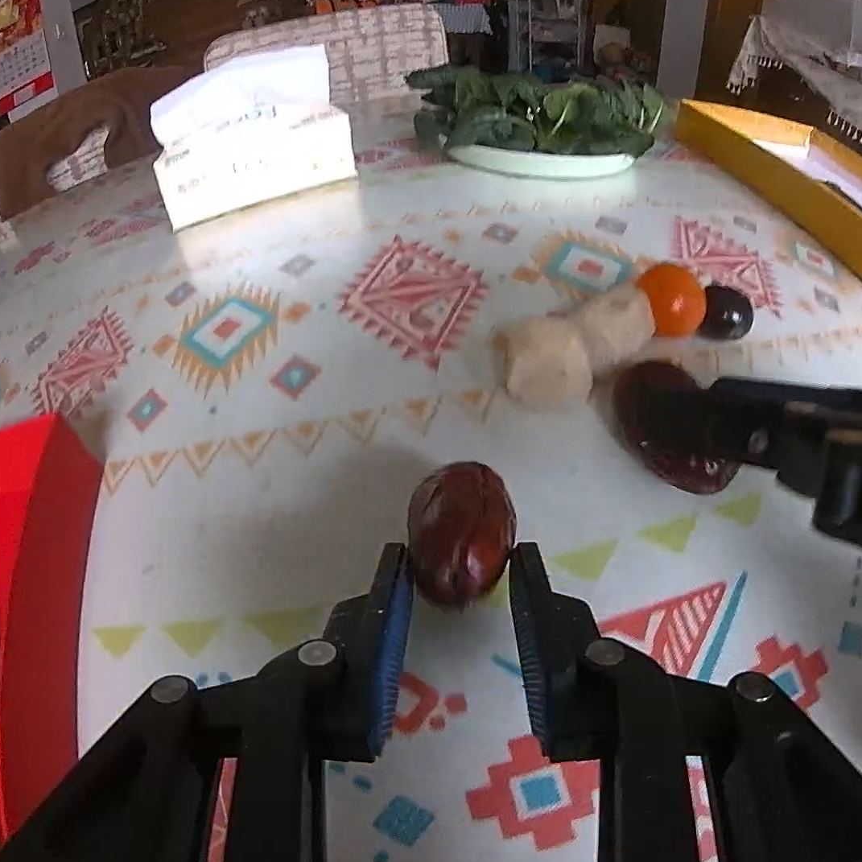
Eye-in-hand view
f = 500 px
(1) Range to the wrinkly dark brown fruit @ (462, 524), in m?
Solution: about 0.106 metres
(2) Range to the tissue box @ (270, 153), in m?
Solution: about 0.274 metres
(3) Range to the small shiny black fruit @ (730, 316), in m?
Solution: about 0.189 metres
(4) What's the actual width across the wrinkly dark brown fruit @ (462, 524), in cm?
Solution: about 2.4 centimetres
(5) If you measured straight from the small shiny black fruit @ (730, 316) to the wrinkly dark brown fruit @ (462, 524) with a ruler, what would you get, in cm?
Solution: about 15.9 centimetres
